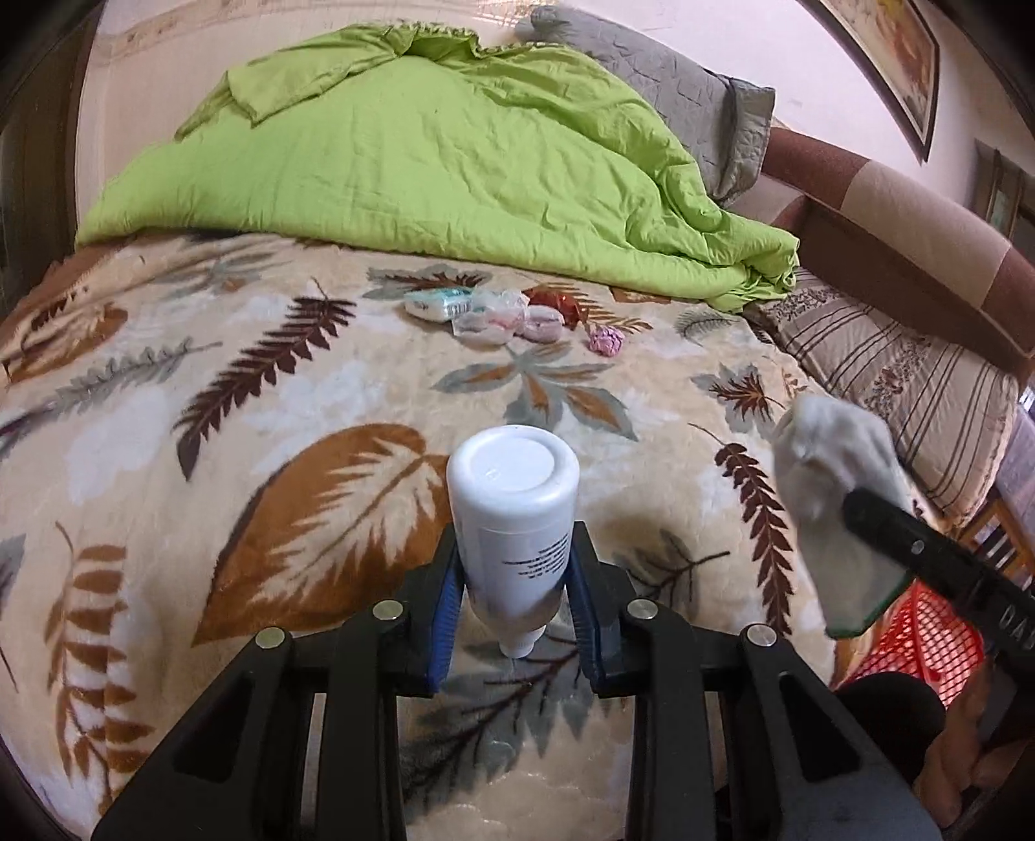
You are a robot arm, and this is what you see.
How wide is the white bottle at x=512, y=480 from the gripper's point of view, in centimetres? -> 2.7
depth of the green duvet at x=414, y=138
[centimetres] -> 44.9
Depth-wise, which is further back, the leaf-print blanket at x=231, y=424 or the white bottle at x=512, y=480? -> leaf-print blanket
